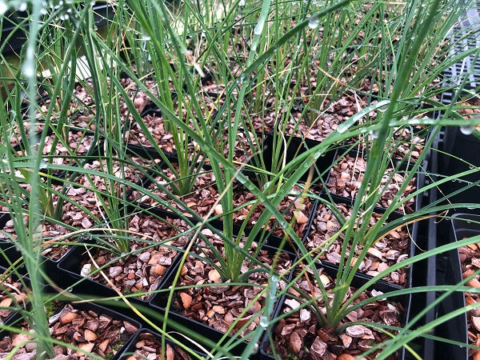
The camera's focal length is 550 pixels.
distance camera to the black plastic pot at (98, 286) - 0.358 meters
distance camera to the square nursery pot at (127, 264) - 0.385 meters
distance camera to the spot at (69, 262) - 0.376 meters
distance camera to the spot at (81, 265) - 0.386 meters
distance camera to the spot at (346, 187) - 0.462 meters
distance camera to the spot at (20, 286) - 0.370 meters
